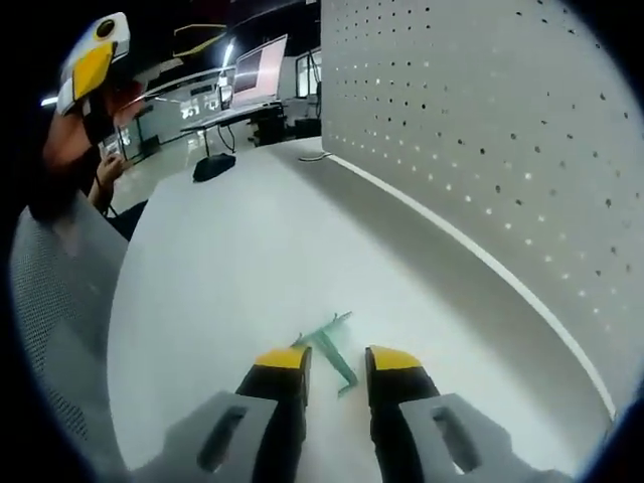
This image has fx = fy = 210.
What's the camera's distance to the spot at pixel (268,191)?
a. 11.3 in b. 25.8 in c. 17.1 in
a
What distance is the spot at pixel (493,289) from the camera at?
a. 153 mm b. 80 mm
a
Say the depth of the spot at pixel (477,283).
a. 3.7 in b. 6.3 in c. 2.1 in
b
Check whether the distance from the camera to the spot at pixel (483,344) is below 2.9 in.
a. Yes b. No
b
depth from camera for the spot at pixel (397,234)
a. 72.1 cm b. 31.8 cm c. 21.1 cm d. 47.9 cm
c
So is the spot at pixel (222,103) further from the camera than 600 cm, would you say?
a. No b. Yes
a
